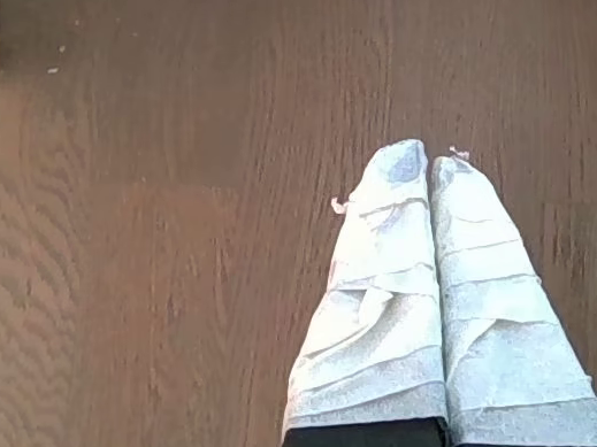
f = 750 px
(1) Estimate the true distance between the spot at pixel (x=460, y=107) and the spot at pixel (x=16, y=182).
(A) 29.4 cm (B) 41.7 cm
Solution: B
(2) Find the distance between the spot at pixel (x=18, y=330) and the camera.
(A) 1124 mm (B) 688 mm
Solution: B
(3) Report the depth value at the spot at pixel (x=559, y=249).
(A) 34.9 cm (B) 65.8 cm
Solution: B
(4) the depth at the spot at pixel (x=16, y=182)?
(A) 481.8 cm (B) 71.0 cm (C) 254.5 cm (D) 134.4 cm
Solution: B
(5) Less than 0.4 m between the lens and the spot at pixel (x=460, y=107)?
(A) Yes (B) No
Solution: B
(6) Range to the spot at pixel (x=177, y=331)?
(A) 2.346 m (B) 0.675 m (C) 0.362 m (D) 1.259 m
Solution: B
